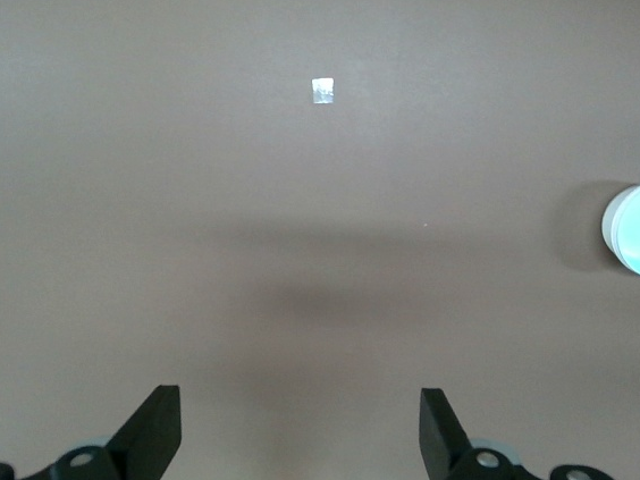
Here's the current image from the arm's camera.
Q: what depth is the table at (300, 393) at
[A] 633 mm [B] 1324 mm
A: [A] 633 mm
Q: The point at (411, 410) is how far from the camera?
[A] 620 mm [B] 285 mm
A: [A] 620 mm
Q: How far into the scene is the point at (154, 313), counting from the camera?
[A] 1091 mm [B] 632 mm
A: [B] 632 mm
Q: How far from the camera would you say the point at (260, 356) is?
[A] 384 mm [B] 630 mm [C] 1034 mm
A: [B] 630 mm
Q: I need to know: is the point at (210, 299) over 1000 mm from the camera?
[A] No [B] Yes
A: [A] No
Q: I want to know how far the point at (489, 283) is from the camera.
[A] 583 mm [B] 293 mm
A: [A] 583 mm
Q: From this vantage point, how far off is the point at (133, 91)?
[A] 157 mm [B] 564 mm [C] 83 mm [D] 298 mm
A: [B] 564 mm
